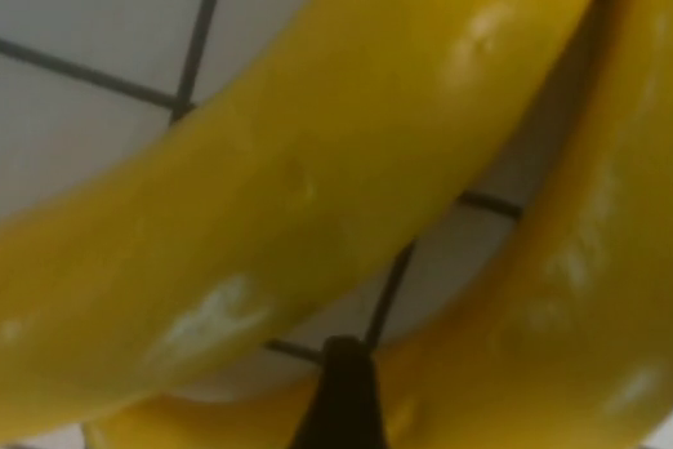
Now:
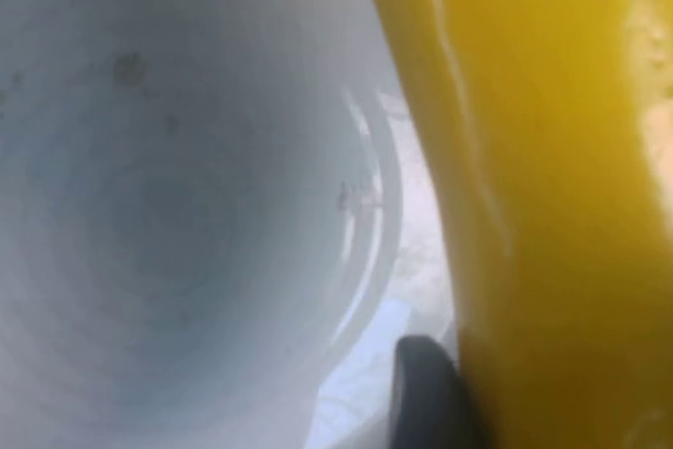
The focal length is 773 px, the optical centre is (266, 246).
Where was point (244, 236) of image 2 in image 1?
out of view
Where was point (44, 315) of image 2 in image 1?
out of view
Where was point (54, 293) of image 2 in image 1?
out of view
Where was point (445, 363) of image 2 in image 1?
on the gripper
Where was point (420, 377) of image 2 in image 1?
on the gripper
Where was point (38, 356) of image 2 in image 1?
out of view
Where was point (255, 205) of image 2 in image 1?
out of view
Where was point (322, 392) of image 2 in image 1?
out of view
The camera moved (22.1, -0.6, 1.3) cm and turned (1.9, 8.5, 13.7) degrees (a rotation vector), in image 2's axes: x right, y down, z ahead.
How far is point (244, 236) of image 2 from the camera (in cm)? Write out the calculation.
In image 1: out of view, so can't triangulate
Depth by eye ~ 18.3 cm
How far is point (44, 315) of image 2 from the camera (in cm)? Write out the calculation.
In image 1: out of view, so can't triangulate
Depth by eye ~ 17.8 cm
